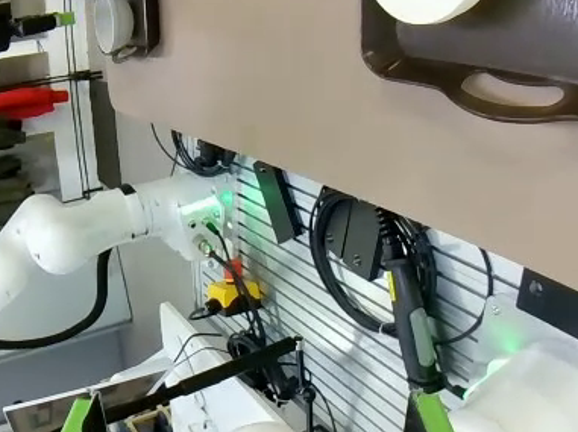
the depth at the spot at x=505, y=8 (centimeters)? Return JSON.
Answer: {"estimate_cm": 35.7}
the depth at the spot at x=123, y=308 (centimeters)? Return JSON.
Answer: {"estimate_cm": 485.4}
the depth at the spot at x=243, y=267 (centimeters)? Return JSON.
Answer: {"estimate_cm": 110.9}
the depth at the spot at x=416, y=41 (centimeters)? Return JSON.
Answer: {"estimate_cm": 43.6}
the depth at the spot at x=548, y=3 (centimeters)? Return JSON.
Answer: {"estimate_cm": 32.8}
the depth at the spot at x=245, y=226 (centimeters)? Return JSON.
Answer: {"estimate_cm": 106.5}
